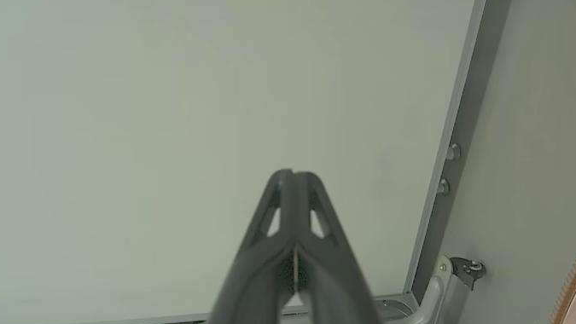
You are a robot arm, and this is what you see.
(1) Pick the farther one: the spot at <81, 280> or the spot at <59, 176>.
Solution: The spot at <81, 280>.
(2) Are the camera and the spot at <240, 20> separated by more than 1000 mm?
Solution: No.
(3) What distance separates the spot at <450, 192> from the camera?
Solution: Around 946 mm.
